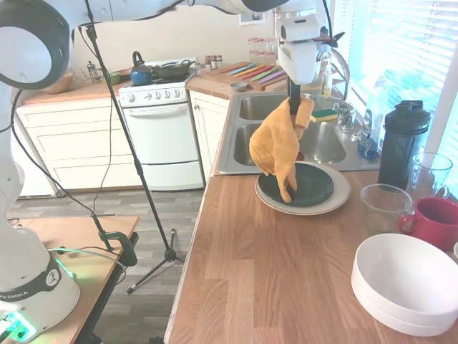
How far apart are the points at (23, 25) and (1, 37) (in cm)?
3.0
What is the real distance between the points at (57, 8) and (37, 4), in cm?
3.0
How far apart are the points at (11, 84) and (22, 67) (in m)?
0.034
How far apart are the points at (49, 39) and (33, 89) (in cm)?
7.4
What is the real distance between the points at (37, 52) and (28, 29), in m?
0.028
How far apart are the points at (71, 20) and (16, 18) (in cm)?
8.0
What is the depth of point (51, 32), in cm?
37.2
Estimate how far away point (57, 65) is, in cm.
38.9
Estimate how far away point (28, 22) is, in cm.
35.3
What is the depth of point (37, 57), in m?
0.367
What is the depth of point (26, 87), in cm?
38.8
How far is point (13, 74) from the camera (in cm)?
36.8
